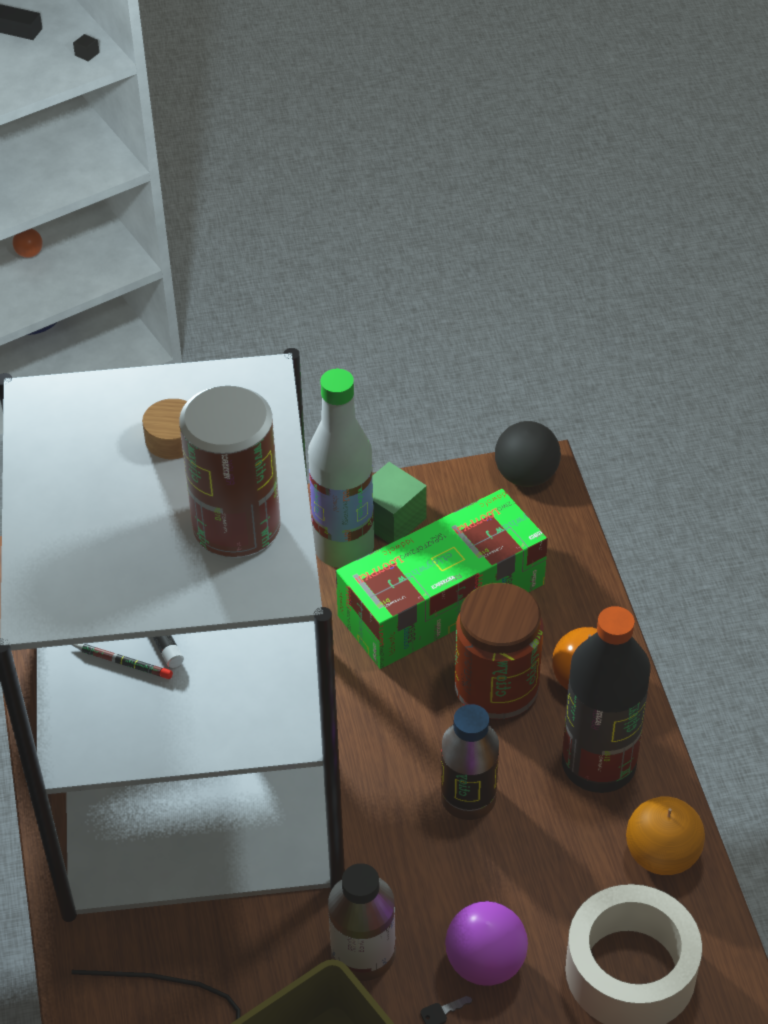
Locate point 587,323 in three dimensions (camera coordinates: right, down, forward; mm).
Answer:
(312, -289, 3092)

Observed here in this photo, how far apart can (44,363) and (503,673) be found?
1.421 meters

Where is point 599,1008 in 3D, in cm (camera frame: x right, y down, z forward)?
(17.6, 40.5, 164.7)

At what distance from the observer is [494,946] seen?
64.53 inches

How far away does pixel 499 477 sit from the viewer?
2.061m

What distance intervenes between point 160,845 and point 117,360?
1.380 metres

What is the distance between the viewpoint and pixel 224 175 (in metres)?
3.335

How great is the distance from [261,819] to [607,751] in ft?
1.020

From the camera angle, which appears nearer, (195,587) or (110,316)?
(195,587)

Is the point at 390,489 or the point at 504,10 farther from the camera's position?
the point at 504,10

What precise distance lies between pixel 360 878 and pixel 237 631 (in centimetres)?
23.1

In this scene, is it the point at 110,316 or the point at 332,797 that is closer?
the point at 332,797

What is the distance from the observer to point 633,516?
2.833 metres

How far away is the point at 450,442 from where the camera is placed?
2.931 metres

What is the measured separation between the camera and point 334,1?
3654mm

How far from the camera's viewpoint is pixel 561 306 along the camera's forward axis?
3118 millimetres

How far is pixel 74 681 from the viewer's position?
65.19 inches
